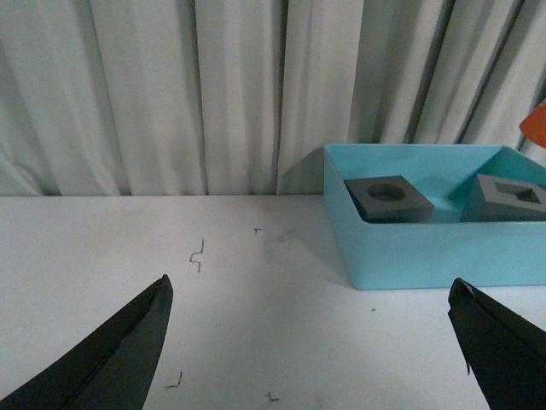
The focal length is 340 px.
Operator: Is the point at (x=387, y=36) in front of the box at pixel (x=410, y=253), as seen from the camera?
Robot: nope
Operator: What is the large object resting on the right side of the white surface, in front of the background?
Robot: An open light blue box
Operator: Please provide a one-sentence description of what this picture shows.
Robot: An open light blue box holding two grey blocks with openings stands on a white surface in front of a pale curtain, with dark gripper fingers in the foreground and part of an orange object at the right edge.
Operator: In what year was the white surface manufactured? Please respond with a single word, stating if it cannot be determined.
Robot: Indeterminable
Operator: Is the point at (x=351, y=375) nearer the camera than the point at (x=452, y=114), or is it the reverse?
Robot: the point at (x=351, y=375)
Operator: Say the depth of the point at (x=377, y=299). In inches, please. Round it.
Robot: 16 inches
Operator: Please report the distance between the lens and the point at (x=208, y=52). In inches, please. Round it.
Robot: 18 inches
